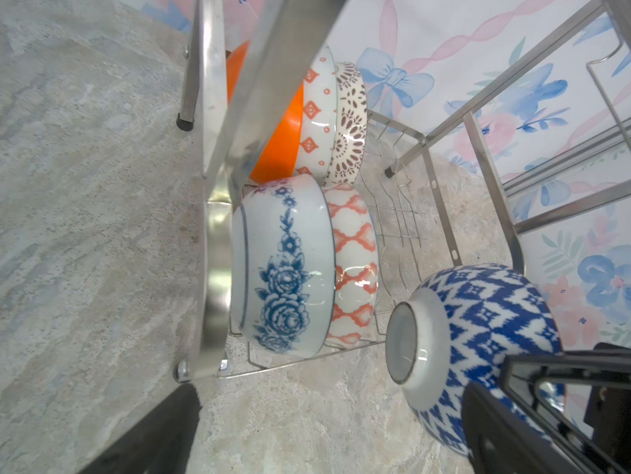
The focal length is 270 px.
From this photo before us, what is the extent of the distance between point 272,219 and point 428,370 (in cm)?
11.8

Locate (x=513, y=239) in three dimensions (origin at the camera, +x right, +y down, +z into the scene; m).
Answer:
(0.216, 0.003, 0.284)

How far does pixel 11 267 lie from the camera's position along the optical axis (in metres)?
0.197

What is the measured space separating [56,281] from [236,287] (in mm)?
157

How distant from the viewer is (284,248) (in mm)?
139

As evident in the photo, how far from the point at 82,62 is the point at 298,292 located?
0.303 meters

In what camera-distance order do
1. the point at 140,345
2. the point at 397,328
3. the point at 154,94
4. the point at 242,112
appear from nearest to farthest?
the point at 242,112 < the point at 397,328 < the point at 140,345 < the point at 154,94

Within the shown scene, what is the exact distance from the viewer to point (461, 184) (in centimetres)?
59.6

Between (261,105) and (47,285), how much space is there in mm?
222

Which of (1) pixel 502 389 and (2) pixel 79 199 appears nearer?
(1) pixel 502 389

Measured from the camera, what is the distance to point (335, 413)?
27.5 cm

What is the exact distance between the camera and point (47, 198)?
0.220m

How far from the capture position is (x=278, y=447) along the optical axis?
0.785 feet

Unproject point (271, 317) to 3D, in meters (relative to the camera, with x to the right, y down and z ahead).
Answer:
(-0.022, 0.038, 0.138)

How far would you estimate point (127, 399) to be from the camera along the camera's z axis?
202 mm

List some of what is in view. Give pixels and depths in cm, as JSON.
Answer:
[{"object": "blue-and-white bowl", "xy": [491, 325], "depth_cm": 13.4}]

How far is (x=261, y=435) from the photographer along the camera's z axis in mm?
236

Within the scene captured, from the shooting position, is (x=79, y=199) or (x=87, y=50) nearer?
(x=79, y=199)
